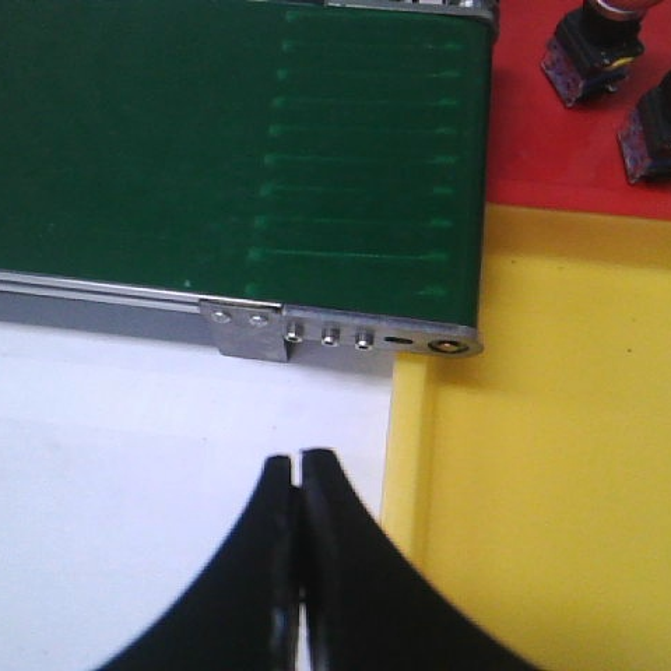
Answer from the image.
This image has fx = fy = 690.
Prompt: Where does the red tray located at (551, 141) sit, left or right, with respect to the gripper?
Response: right

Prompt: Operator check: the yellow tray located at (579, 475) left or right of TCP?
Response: right

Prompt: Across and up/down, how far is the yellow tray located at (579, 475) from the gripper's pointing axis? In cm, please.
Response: 12.3 to the right, 10.3 down

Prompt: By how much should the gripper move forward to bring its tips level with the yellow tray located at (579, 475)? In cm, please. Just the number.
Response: 16.9

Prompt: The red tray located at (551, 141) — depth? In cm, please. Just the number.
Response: 37.0

